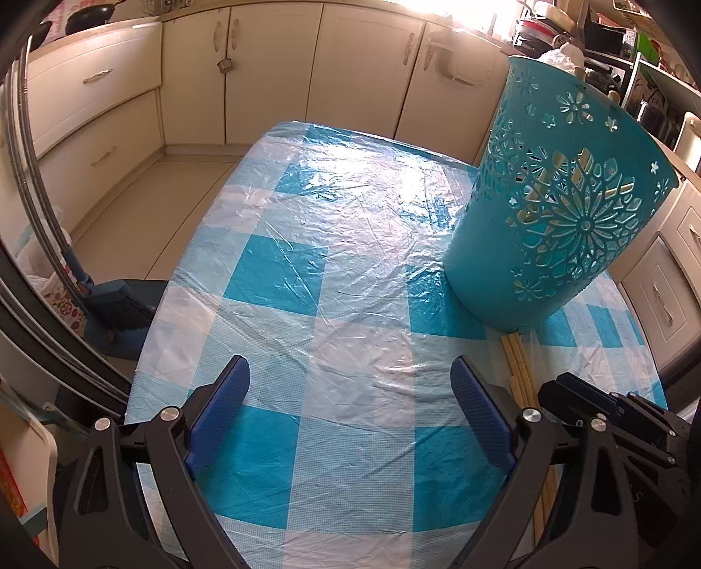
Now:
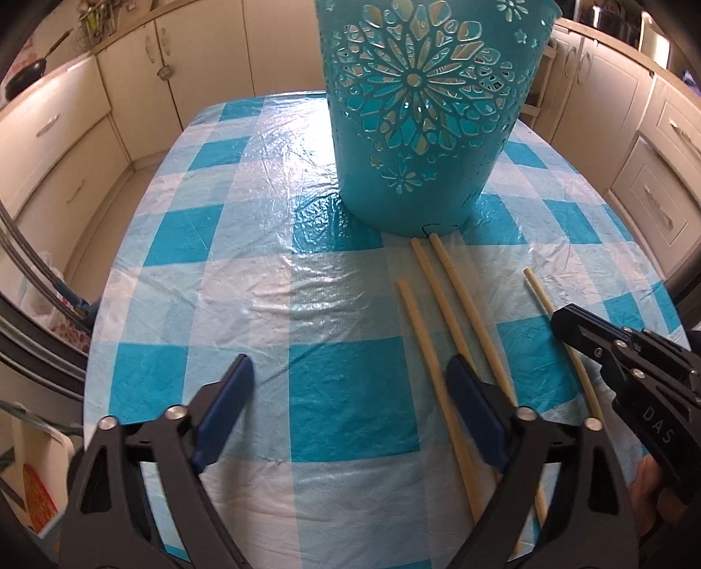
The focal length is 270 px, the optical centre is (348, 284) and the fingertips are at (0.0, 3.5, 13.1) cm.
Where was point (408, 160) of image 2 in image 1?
[543, 278]
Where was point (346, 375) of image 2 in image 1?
[461, 455]
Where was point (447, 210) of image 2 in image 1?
[538, 316]
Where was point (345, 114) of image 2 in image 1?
[509, 220]
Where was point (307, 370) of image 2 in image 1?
[431, 451]
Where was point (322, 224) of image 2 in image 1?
[434, 304]
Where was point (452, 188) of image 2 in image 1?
[553, 303]
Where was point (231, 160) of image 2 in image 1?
[326, 197]
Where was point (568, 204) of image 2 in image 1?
[603, 310]
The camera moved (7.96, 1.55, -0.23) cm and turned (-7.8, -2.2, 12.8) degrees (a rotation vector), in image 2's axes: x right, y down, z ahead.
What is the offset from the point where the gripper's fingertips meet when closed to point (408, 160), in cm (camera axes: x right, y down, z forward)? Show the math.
Same point in image 1: (543, 278)
Lens distortion: too large to triangulate
Depth: about 11.7 cm
Right of the camera: about 2.9 cm
Down from the camera: about -5.9 cm
Offset = (right, down, depth) - fingertips = (2.9, -5.9, 11.7) - (0.0, 3.5, 13.1) = (2.9, -9.4, -1.4) cm
Between the fingers? no
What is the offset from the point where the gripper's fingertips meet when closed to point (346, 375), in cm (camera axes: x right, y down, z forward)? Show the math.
Same point in image 1: (461, 455)
Lens distortion: too large to triangulate
Depth: about 11.9 cm
Right of the camera: about -0.1 cm
Down from the camera: about 4.2 cm
Offset = (right, down, depth) - fingertips = (-0.1, 4.2, 11.9) - (0.0, 3.5, 13.1) = (-0.1, 0.7, -1.2) cm
Between the fingers? yes
